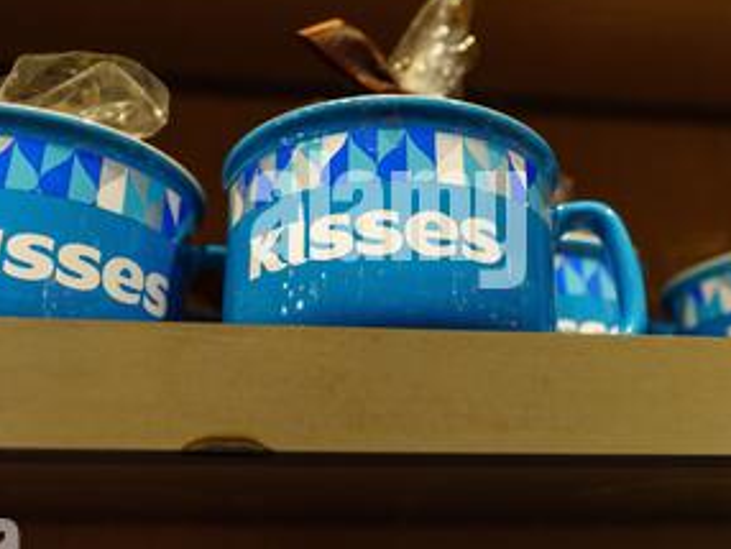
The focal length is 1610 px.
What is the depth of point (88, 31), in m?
0.747
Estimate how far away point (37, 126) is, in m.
0.544
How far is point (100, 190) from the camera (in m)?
0.549
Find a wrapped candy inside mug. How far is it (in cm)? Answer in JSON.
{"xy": [31, 85], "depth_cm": 58.3}
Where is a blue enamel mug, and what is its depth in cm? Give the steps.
Pixel: (400, 218)
Edge pixels: (231, 208), (624, 233)
Apparent span = sqrt((624 - 231)**2 + (233 - 208)**2) = 394 px
Real span ~ 13.3 cm
Distance from the camera = focal length * real span / apparent span = 1610 * 13.3 / 394 = 54.3 cm
